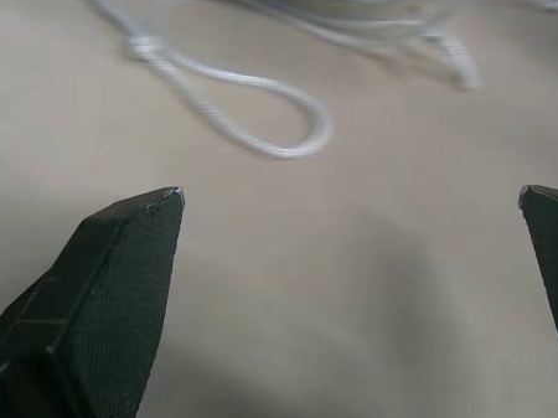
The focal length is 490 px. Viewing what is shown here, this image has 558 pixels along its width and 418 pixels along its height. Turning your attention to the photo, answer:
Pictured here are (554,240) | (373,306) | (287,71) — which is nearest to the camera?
(554,240)

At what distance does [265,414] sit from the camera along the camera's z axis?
10.0 centimetres

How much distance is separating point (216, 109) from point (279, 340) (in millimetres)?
74

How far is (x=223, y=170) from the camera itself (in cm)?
13.7

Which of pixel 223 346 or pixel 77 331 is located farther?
pixel 223 346

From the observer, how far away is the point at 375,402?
108 mm

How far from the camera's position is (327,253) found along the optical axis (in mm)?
128

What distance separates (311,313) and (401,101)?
0.295ft

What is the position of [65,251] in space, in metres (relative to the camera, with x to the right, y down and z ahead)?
(-0.031, 0.006, 0.072)

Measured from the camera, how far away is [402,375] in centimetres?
11.2

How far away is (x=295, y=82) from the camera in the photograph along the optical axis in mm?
165

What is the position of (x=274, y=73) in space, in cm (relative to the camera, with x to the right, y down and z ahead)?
(-0.1, -4.6, 16.5)

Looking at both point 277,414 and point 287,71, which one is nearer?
point 277,414

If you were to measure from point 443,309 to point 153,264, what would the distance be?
74 millimetres

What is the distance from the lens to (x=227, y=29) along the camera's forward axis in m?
0.173

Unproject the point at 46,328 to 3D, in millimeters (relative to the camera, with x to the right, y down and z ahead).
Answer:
(-28, 14, 61)

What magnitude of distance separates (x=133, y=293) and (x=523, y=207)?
7.7 cm

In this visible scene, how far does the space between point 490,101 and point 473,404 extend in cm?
11.8

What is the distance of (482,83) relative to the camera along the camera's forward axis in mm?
185

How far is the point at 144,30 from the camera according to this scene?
0.163 metres

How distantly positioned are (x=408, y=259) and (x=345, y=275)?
0.019m

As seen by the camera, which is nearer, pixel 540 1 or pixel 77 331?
pixel 77 331

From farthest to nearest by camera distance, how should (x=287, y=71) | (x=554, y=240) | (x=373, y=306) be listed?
(x=287, y=71) > (x=373, y=306) > (x=554, y=240)
